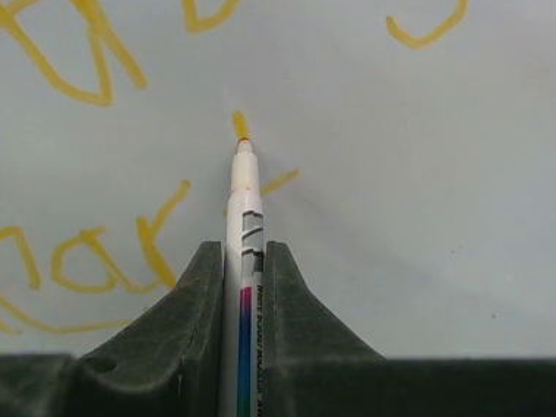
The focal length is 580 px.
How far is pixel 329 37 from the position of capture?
16.4 cm

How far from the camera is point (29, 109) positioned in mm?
168

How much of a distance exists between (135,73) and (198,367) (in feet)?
0.349

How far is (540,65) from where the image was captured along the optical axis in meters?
0.177

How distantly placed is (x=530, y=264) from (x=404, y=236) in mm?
57

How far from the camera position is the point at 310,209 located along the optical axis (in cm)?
20.1

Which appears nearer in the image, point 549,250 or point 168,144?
point 168,144

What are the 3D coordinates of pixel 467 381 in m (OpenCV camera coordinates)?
(0.012, 0.010, 0.035)

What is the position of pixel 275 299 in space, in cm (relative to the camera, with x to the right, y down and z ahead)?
(0.0, 1.7, 10.6)

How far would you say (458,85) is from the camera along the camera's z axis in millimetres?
178

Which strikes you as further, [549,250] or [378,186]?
[549,250]

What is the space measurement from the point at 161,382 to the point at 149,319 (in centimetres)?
3.4

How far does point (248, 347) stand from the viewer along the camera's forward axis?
0.115m

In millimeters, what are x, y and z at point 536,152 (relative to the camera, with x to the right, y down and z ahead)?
(89, -19, 197)

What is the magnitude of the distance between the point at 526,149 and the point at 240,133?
3.86 inches

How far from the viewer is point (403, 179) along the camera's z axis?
0.647 ft

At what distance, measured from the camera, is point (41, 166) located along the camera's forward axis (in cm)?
18.0

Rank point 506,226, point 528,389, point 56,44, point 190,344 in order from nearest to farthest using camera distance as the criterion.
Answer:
point 528,389
point 190,344
point 56,44
point 506,226

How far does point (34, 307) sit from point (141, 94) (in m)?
0.098

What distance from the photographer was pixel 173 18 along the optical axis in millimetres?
156

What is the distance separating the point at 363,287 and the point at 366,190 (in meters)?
0.046

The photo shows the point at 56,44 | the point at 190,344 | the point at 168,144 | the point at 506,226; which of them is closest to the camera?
the point at 190,344

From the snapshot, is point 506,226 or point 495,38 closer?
point 495,38
